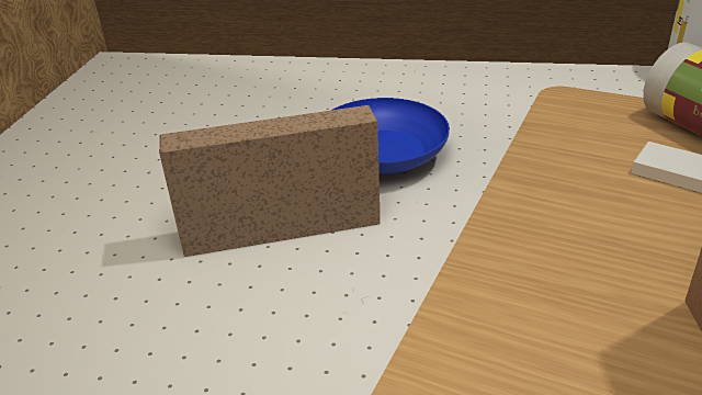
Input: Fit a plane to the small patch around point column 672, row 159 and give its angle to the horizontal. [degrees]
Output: roughly 0 degrees
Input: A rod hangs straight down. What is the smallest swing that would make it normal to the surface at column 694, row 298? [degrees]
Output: roughly 90 degrees
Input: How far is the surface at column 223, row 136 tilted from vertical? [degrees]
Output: roughly 88 degrees
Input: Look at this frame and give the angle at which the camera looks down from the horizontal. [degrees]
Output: roughly 34 degrees
